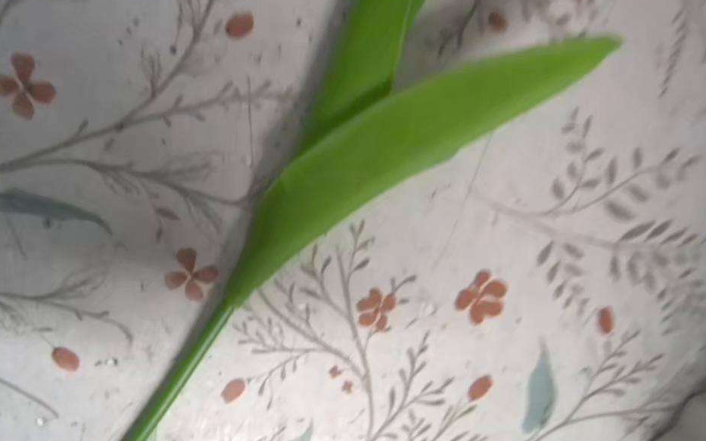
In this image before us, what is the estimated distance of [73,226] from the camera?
0.422 feet

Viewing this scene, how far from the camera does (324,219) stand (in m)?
0.136

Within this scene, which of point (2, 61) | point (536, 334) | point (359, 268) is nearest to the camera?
point (2, 61)

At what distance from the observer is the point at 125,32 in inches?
5.12

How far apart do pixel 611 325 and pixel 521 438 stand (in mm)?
47

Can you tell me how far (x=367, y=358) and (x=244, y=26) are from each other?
0.098 meters

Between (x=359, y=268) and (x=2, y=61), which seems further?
(x=359, y=268)

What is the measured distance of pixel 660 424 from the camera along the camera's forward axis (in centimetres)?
20.2

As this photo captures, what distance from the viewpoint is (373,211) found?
0.157 meters

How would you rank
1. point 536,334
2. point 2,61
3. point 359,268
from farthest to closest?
point 536,334
point 359,268
point 2,61

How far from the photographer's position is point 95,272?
131mm

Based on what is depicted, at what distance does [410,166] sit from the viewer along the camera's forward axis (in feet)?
0.446

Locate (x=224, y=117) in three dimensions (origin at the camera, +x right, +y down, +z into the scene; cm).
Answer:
(-3.6, -2.6, 14.0)

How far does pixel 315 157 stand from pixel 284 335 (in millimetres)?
51

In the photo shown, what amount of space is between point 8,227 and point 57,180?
1.8 centimetres

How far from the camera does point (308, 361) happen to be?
154 millimetres

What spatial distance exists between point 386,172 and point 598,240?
0.291 ft

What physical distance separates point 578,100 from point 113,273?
14.8 cm

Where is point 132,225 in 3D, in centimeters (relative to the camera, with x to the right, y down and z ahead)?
(-6.1, 0.1, 13.4)

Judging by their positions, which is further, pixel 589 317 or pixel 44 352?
pixel 589 317

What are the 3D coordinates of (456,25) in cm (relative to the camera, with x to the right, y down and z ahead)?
(2.8, -5.1, 16.0)

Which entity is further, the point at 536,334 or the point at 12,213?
the point at 536,334

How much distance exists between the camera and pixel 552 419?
186 mm
